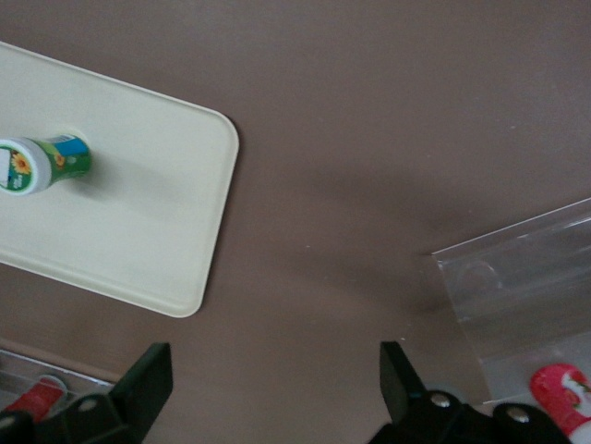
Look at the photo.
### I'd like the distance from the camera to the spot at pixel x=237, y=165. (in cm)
I'd estimate 40.4 centimeters.

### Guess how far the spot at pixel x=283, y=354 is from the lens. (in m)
Depth: 0.483 meters.

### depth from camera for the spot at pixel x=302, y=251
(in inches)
The camera is 17.0 inches from the spot at pixel x=302, y=251.

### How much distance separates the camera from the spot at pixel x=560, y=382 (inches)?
Its depth is about 12.9 inches.

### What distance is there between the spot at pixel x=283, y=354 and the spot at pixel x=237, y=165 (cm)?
Straight line: 26.2 centimeters.

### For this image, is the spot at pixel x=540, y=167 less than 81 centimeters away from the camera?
Yes

